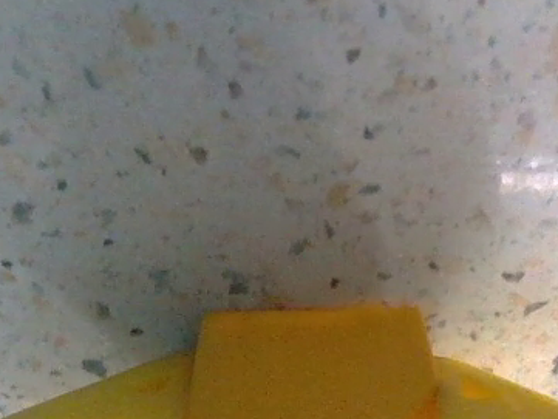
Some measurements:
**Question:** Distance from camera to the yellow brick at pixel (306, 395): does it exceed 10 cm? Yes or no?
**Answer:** No.

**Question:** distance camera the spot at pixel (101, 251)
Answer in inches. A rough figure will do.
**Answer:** 3 in from the camera.

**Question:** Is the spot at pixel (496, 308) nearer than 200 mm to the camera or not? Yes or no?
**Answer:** Yes.

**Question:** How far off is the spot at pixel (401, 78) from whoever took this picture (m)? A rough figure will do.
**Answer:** It's roughly 0.07 m from the lens.

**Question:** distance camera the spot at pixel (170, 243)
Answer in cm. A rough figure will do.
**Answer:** 8 cm from the camera.

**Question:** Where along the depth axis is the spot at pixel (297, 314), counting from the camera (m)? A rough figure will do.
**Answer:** I'd estimate 0.09 m.

